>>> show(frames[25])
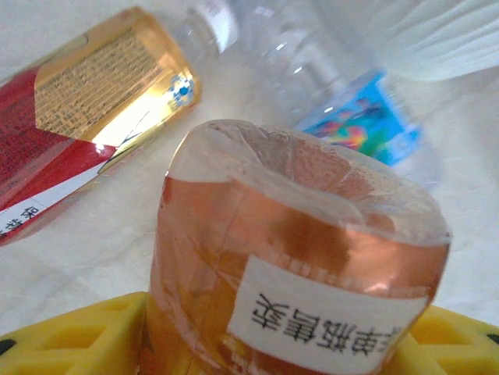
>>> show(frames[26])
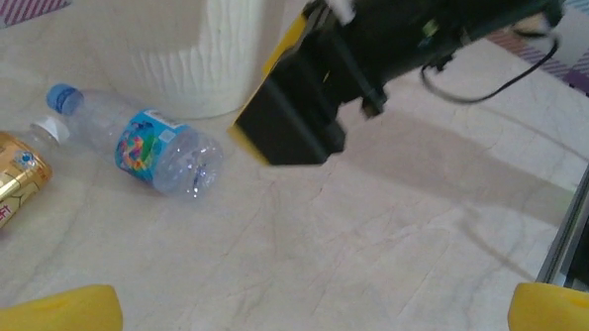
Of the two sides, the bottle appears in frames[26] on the left.
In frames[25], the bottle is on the left.
